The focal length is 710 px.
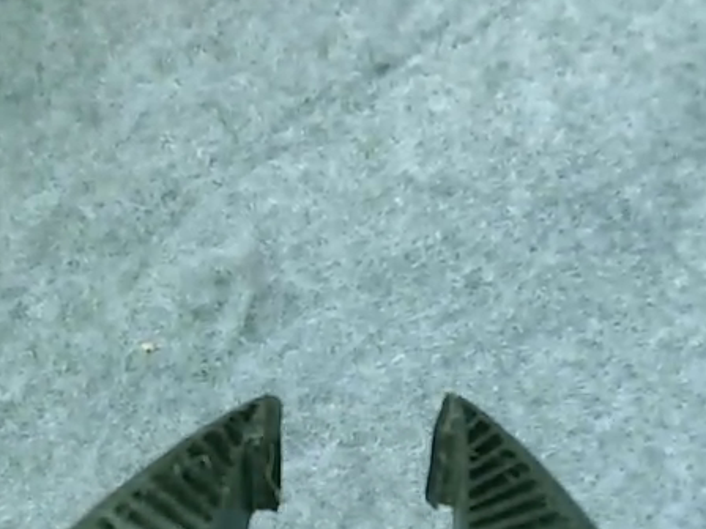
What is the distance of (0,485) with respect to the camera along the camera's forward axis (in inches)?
7.58

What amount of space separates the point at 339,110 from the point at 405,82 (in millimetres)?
20

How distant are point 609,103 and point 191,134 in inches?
4.49

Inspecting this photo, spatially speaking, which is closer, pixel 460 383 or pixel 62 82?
pixel 460 383

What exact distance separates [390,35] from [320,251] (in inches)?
2.50

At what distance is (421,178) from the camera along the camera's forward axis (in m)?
0.193

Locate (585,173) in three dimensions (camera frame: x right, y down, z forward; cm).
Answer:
(6.1, -2.4, 19.1)

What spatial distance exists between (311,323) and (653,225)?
93mm

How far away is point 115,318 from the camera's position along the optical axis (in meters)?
0.195

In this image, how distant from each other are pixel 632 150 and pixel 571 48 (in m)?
0.032

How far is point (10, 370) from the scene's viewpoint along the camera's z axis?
196mm

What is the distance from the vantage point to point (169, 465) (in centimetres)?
10.4

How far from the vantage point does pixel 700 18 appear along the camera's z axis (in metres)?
0.194

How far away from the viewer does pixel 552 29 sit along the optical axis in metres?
0.197

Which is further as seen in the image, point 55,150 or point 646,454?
point 55,150

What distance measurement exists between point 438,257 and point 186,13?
101 millimetres

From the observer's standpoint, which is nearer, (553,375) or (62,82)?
(553,375)

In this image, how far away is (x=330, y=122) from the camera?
19.9 cm

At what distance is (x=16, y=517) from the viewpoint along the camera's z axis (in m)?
0.191

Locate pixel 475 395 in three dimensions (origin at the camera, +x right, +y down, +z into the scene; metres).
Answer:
(0.032, 0.034, 0.186)

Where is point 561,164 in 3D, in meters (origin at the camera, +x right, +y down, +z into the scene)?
(0.055, -0.026, 0.191)
